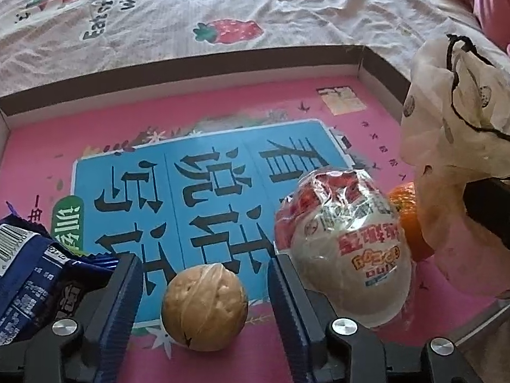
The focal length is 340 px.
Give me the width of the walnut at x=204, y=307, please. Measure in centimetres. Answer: 3.2
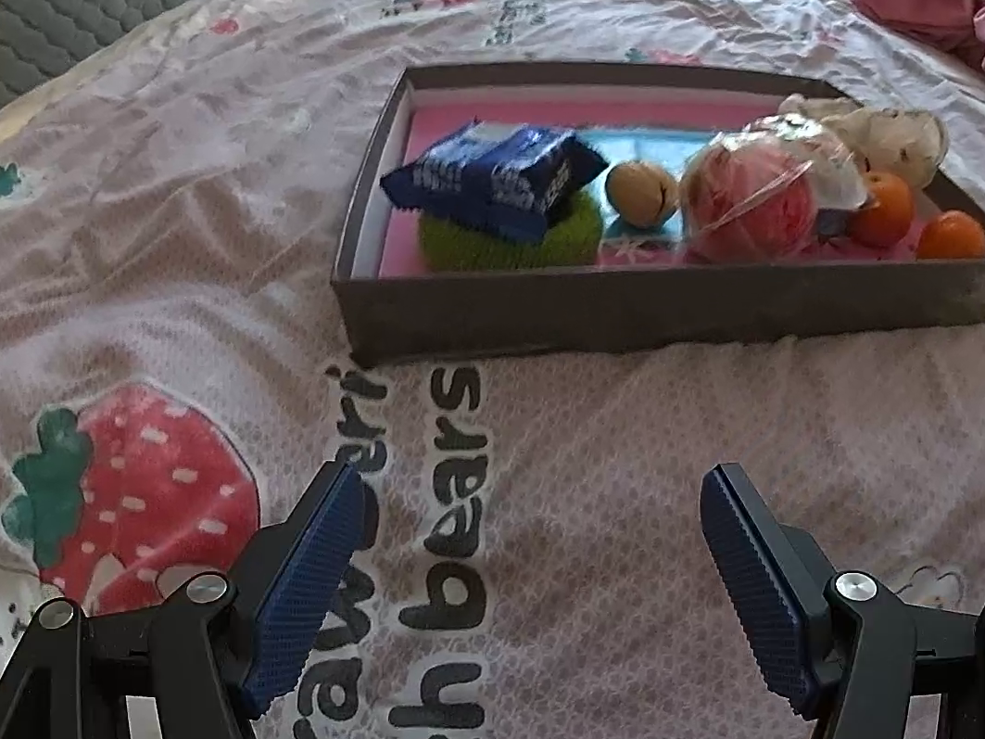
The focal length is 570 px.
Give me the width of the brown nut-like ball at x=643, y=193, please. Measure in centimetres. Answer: 3.3
